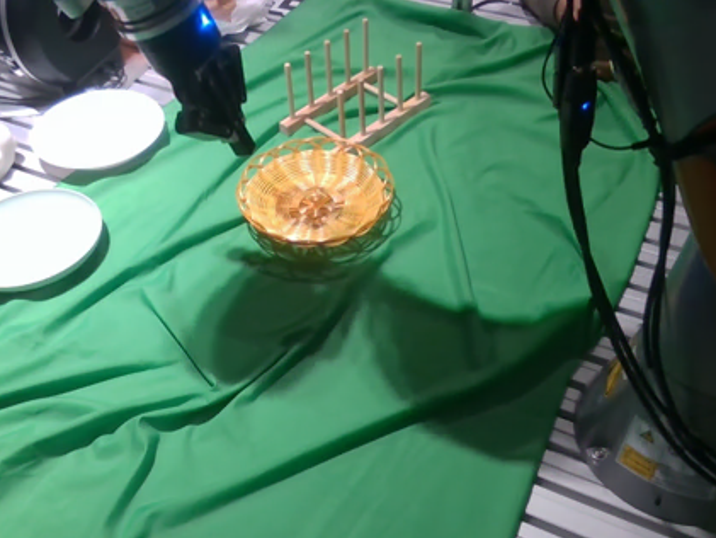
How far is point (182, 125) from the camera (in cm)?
75.1
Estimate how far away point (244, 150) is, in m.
0.832
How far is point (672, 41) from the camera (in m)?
0.487
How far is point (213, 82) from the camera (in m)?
0.760
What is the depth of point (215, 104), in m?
0.778
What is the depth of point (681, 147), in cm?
51.1
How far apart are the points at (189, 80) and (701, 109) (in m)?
0.455
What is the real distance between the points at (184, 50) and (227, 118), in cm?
9.4
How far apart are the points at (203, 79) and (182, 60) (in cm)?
3.9
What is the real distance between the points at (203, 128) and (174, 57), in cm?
7.2
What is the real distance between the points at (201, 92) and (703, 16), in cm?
45.6
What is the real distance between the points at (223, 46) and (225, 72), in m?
0.041
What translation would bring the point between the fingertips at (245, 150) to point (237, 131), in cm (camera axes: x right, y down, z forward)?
-0.5, -1.3, -3.4
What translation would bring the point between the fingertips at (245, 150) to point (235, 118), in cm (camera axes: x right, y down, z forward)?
-0.7, -2.8, -2.8
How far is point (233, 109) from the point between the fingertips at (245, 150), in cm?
5.2
